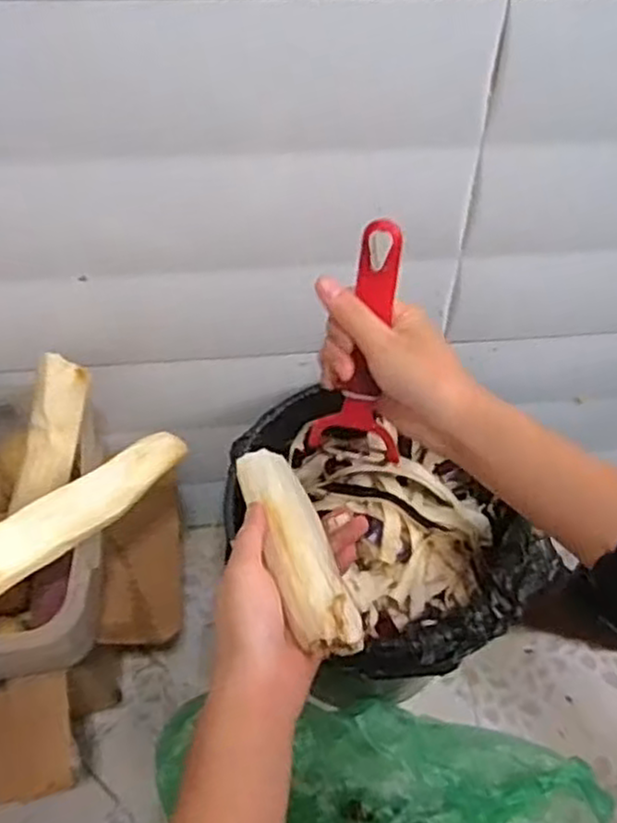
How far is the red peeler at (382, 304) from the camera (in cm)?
46.6
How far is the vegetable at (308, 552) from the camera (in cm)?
46.7
